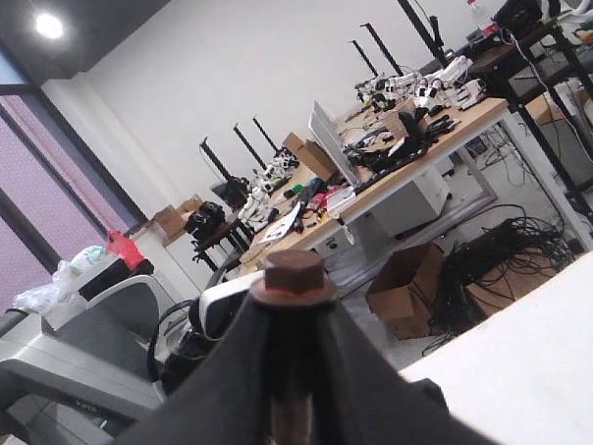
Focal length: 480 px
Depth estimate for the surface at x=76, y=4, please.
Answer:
4.58 metres.
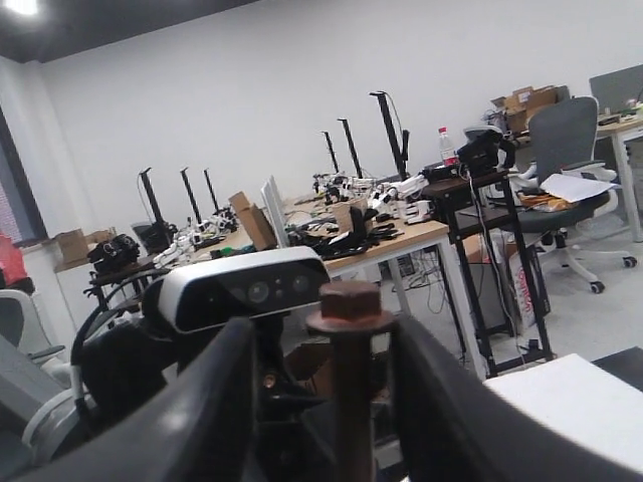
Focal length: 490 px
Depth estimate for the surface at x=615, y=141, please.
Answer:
3.12 metres.
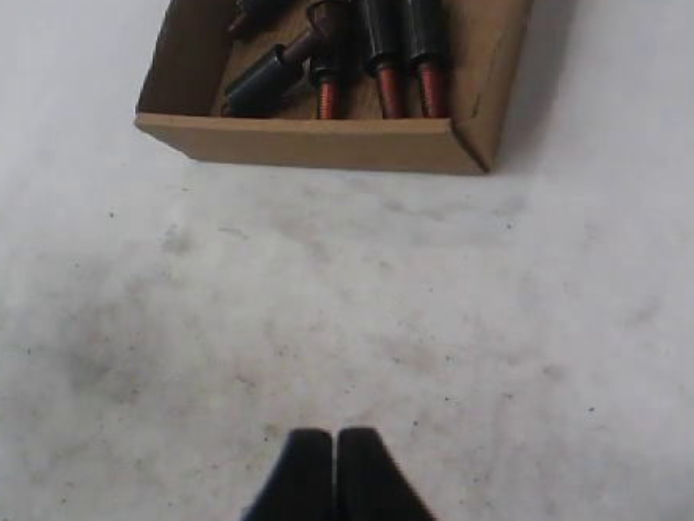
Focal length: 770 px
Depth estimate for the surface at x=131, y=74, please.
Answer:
0.41 metres.
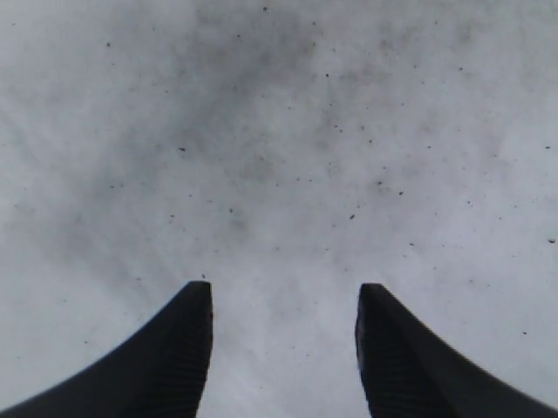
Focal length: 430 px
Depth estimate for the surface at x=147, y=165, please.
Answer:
0.17 metres.
